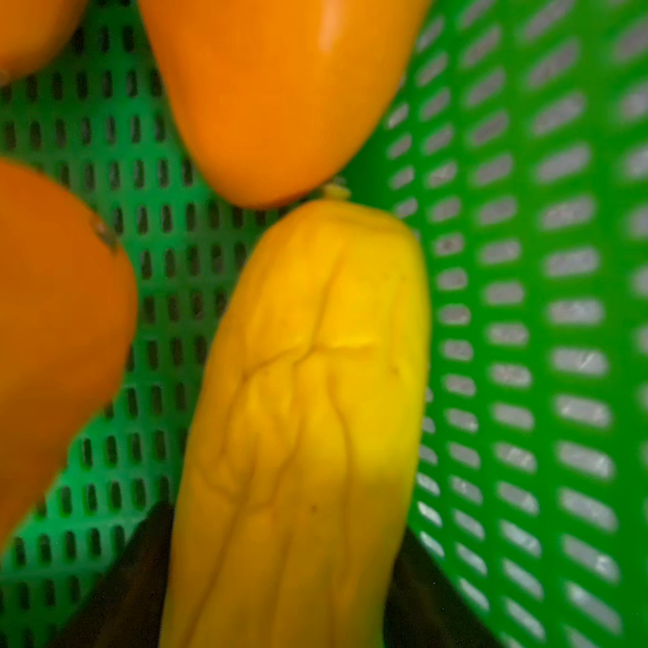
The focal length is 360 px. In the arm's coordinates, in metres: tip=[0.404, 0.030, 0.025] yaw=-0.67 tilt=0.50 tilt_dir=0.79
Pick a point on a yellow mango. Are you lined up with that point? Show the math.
Yellow mango: pixel (300, 420)
Going straight down, the gripper lands at: (275, 524)
Error right in the image ≈ 0.002 m
Error up in the image ≈ 0.031 m
Image right, in the arm's axes = (cos(yaw), sin(yaw)) = (cos(-0.67), sin(-0.67)) = (0.784, -0.621)
Image up, in the arm's axes = (-sin(yaw), cos(yaw)) = (0.621, 0.784)
Move = error right · image right + error up · image up = 0.002 · (0.784, -0.621) + 0.031 · (0.621, 0.784) = (0.021, 0.023) m
Target = tip + move = (0.404, 0.030) + (0.021, 0.023) = (0.425, 0.053) m
Length of the move = √(0.021² + 0.023²) = 0.031 m
Lined up (within 0.02 m)? 0.031 ≥ 0.02, so no
